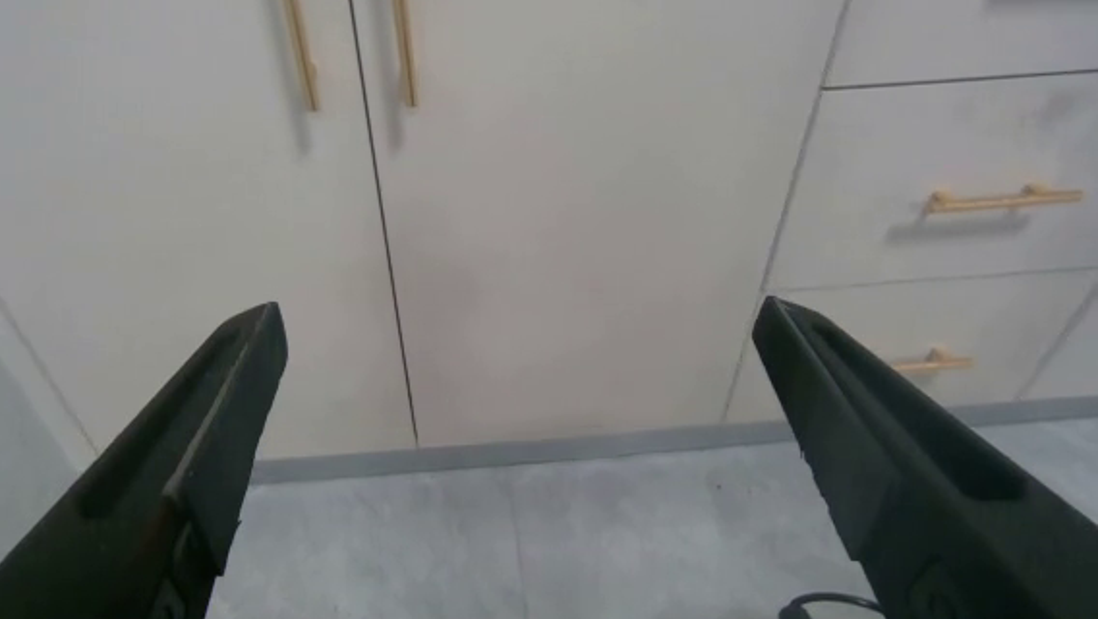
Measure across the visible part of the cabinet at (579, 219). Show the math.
Real span ≈ 40.4 cm
Endpoints: (387, 219), (778, 219)
Span in the image = 778 - 387 = 391 px
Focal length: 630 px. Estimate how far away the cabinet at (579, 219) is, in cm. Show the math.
Depth = focal length * real span / span in the image = 630 * 40.4 / 391 = 65.1 cm
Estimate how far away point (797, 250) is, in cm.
68.3
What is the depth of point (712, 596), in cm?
79.6
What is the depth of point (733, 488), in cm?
89.8
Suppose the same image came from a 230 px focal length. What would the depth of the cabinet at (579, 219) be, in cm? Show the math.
Depth = focal length * real span / span in the image = 230 * 40.4 / 391 = 23.8 cm
